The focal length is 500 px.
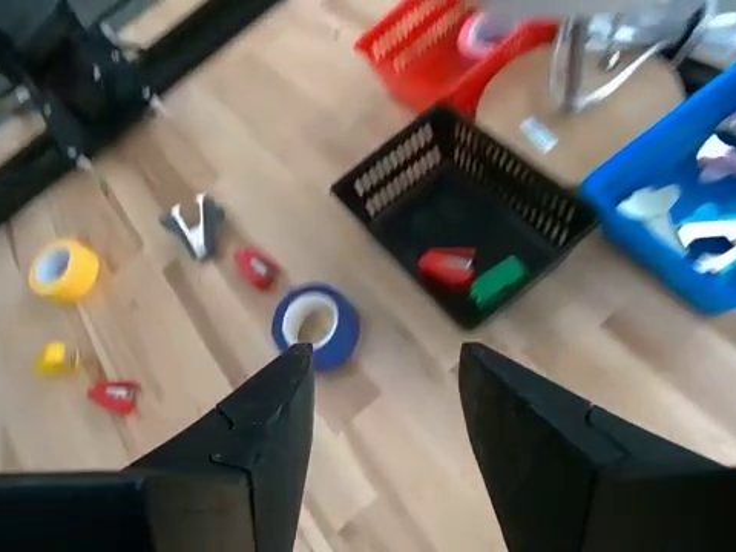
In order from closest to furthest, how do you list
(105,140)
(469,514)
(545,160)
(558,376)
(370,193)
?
1. (469,514)
2. (558,376)
3. (545,160)
4. (370,193)
5. (105,140)

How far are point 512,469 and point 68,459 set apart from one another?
0.427 metres

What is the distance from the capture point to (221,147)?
19.82 inches

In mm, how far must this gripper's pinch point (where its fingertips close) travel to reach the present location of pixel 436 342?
248

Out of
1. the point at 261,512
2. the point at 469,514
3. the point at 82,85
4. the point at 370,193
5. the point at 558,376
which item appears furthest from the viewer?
the point at 82,85

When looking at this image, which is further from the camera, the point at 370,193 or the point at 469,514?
the point at 370,193

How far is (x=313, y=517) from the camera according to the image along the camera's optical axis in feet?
1.057

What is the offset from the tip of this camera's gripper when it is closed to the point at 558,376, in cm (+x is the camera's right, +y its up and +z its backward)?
(11.5, -4.5, -21.1)

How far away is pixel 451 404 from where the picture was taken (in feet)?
1.085

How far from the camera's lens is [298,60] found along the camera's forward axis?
0.531 metres

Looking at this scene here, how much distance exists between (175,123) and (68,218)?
0.156 metres

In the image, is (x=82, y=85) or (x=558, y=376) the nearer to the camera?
(x=558, y=376)

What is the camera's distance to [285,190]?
1.487 ft

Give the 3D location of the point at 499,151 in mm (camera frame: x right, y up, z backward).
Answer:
(90, 86, -346)

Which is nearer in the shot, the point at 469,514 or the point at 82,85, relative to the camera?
the point at 469,514

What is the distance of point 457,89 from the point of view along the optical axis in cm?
38.6

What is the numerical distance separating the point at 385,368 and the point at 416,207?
0.429 ft

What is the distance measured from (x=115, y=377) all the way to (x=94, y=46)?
0.378 metres

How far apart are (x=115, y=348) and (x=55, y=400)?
0.224 feet

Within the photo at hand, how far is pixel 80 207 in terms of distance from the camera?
52.6 centimetres

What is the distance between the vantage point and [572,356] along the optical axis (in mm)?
324

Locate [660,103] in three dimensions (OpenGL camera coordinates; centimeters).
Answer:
(20.1, 11.9, -34.9)

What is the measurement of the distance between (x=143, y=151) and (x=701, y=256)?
1.711 feet

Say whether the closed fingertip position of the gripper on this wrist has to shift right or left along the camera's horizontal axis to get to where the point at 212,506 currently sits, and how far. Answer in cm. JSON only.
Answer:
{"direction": "left", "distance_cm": 2.1}

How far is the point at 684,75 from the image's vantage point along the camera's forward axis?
0.372 m

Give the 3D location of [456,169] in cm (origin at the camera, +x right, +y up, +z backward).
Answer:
(7.0, 8.5, -40.1)

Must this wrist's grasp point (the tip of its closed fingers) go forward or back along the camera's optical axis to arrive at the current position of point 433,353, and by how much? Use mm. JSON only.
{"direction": "forward", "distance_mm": 240}
